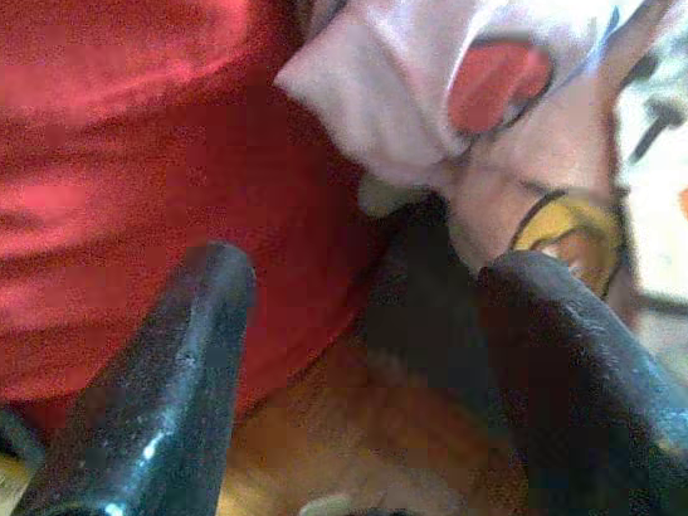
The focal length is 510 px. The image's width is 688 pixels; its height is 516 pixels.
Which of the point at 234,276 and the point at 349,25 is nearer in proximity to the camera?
the point at 234,276

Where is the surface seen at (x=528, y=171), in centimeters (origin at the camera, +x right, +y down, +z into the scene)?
(9.4, -4.4, 26.2)

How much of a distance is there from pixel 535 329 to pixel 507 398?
18 millimetres

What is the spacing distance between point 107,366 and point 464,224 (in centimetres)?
26.2

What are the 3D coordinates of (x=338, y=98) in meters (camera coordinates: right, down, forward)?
(-0.003, -0.074, 0.235)

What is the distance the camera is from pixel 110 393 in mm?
60

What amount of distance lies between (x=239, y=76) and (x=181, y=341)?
0.172 metres

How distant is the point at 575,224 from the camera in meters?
0.254

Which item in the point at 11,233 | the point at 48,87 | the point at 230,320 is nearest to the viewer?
the point at 230,320

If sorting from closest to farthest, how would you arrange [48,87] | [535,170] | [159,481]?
[159,481] → [48,87] → [535,170]

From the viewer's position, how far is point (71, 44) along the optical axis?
0.156m

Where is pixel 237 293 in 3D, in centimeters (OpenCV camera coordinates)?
(-1.8, 0.6, 8.6)

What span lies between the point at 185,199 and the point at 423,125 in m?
0.122

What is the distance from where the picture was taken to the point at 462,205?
0.299 m

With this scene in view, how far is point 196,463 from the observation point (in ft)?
0.207

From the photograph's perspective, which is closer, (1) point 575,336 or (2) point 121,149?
(1) point 575,336

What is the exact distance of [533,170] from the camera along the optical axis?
0.261 m

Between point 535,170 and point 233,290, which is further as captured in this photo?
point 535,170

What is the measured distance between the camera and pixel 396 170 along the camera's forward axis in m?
0.273

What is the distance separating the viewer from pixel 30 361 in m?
0.259

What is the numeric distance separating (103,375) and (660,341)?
0.257 meters

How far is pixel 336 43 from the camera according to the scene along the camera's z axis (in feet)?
0.725

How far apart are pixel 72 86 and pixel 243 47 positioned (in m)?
0.070
